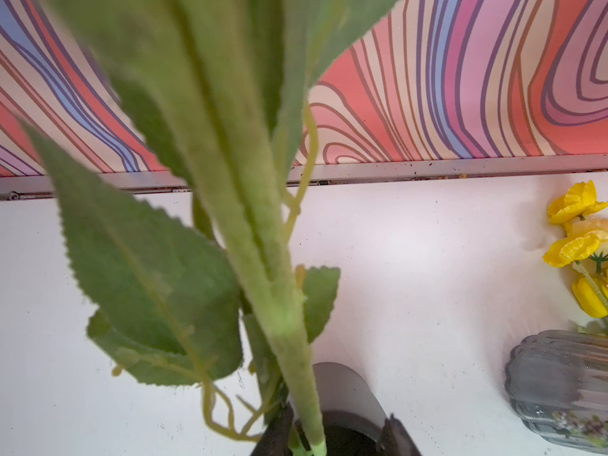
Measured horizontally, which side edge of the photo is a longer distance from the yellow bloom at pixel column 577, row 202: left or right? left
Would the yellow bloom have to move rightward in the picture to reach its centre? no
